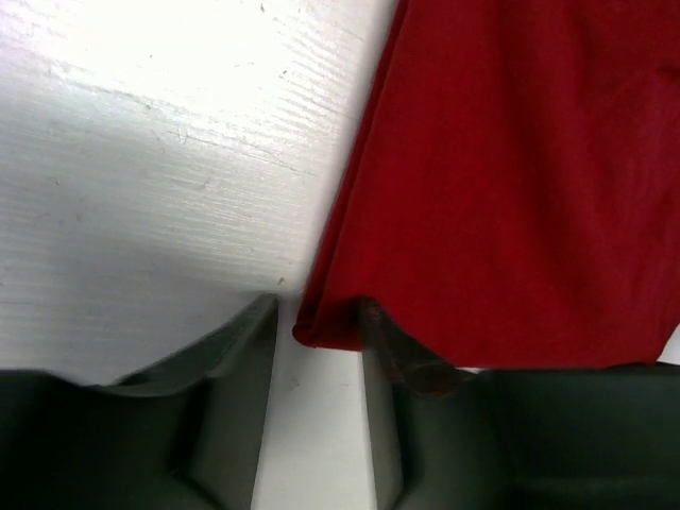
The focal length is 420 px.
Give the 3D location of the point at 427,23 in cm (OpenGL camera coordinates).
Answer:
(3.3, 8.0, -14.2)

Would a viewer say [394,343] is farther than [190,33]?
No

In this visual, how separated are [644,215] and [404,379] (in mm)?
212

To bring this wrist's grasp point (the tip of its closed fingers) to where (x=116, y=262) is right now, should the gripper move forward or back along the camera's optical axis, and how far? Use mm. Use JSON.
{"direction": "back", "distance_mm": 23}

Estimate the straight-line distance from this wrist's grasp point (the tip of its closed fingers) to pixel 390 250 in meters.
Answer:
0.036

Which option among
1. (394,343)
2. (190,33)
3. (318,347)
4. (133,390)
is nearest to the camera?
(133,390)

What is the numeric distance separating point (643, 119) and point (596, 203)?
0.142 feet

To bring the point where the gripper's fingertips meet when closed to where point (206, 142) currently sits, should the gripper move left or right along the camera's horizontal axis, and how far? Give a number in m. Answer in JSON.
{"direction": "left", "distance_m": 0.033}

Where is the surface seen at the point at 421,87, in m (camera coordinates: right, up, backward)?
(0.031, 0.060, -0.147)

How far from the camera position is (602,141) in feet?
0.606

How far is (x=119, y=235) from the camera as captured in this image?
0.408ft

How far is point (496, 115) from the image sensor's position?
16.1cm

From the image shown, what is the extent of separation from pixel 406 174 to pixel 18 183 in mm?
120

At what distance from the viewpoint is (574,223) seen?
183mm

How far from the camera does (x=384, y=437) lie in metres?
0.078

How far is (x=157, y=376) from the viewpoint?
77mm

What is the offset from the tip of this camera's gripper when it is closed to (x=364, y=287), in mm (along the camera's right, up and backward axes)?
(18, 6, -10)

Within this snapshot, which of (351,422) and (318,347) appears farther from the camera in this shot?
(351,422)

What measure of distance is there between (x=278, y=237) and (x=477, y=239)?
0.084 metres

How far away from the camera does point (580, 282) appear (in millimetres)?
197

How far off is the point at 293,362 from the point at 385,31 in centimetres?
12.5

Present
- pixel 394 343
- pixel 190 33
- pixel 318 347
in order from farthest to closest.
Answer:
pixel 318 347, pixel 190 33, pixel 394 343

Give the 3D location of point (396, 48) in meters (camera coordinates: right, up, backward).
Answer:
(0.022, 0.071, -0.141)

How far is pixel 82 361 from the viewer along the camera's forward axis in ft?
0.427

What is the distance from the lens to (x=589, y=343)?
0.217 metres

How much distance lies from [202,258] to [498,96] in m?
0.125
